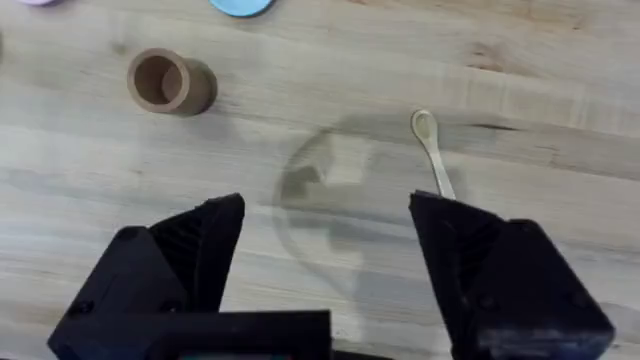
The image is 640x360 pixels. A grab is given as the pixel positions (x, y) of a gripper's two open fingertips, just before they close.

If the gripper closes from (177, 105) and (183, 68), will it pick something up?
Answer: No

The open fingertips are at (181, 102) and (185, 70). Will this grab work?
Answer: No

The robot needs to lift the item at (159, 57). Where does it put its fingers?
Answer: [[162, 124], [185, 46]]

